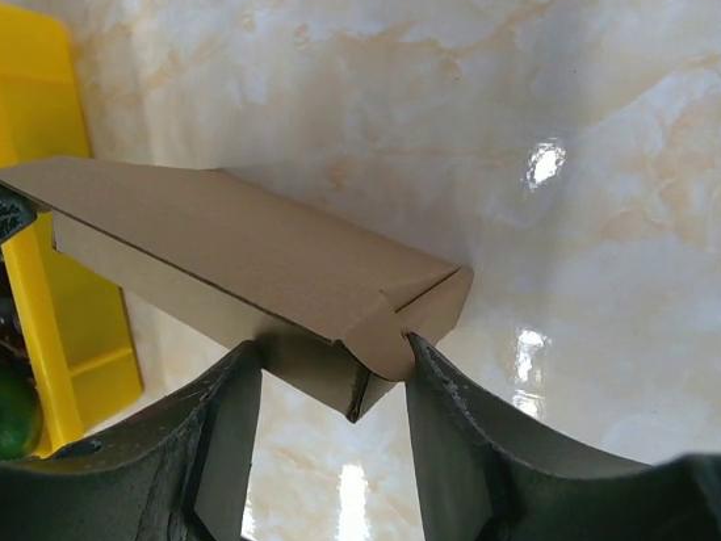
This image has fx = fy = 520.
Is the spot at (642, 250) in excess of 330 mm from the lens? no
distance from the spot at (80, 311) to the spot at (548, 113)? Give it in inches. 9.5 in
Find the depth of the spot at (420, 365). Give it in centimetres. 12.4 cm
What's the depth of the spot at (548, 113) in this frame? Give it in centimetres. 17.4 cm
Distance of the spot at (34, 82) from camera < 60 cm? yes
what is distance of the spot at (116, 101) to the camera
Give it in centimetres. 26.7 cm
